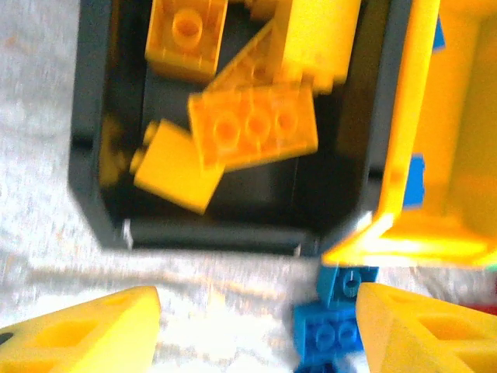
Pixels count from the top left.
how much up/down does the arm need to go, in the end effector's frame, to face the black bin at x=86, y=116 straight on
Up by 1.9 inches
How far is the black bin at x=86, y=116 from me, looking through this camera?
Approximately 4.0 inches
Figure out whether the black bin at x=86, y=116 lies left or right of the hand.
Left
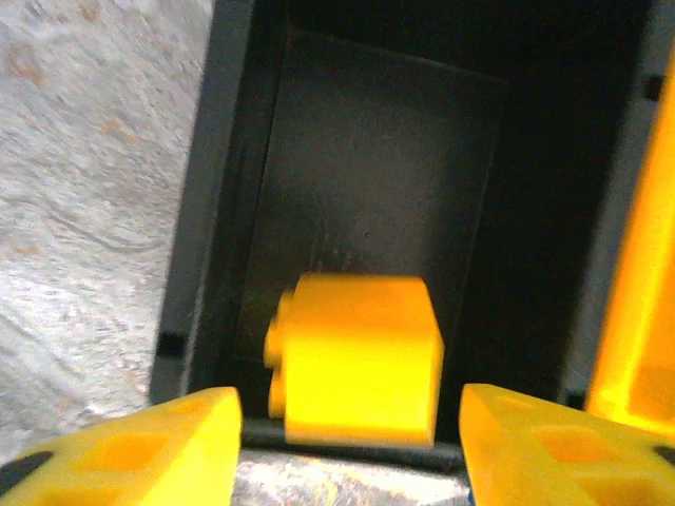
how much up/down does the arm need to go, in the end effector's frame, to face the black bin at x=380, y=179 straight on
Up by 0.9 inches
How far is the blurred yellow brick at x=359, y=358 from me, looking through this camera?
Approximately 4.4 inches
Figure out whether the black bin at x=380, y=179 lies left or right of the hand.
Right
